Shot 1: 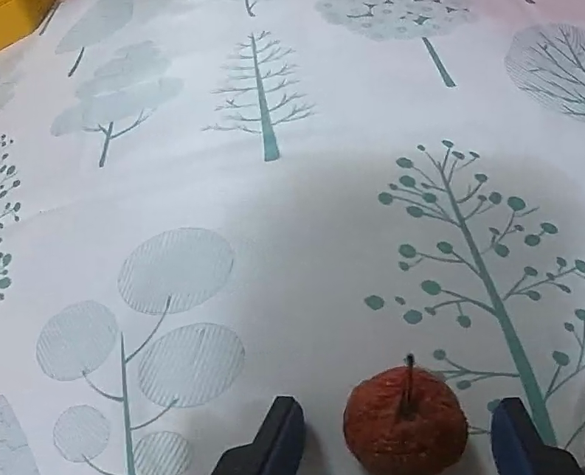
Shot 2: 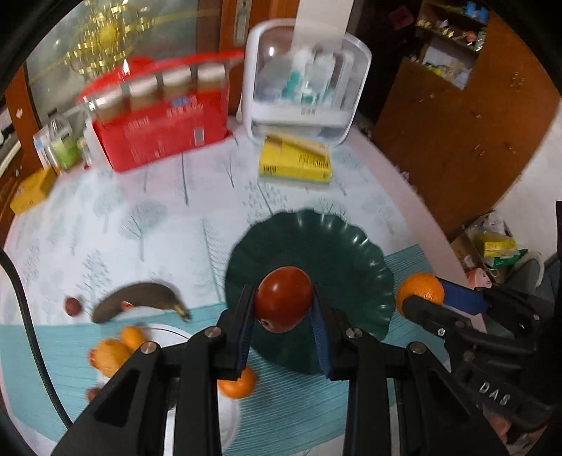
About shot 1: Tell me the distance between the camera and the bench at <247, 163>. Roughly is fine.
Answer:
approx. 17 cm
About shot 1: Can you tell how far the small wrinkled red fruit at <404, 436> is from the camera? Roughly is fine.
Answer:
approx. 9 cm
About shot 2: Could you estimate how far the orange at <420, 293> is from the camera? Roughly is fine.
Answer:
approx. 12 cm
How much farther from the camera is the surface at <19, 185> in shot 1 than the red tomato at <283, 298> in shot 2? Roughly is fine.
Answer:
10 cm
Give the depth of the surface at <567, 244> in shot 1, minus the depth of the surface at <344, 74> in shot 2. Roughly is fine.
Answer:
-21 cm
